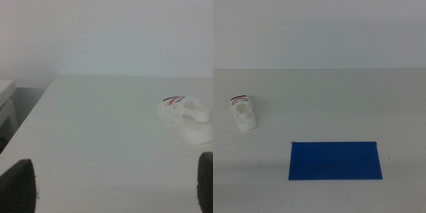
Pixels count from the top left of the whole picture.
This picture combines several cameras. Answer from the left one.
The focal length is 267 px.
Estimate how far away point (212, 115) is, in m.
0.47
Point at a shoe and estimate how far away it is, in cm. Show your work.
Position in the image: (186, 117)
Endpoints: (177, 132), (200, 103)
Size in the image = √((200 - 177)² + (132 - 103)²) = 37 px
Actual size ≈ 5.7 cm
Depth = focal length · actual size / size in the image = 267 · 5.7 / 37 = 41.1 cm
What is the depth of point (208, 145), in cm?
39.7
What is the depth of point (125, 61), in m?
0.62
